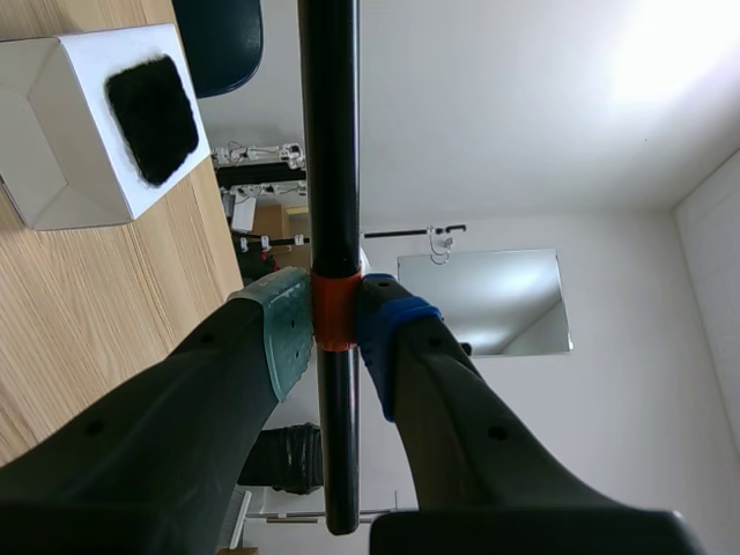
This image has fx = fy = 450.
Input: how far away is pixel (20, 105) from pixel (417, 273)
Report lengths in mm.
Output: 2552 millimeters
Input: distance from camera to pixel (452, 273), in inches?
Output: 109 inches
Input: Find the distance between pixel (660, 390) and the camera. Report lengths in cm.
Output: 246 centimeters
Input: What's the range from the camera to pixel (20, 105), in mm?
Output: 266 millimeters
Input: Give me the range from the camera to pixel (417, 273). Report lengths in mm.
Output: 2774 millimeters
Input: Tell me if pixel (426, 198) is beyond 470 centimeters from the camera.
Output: No
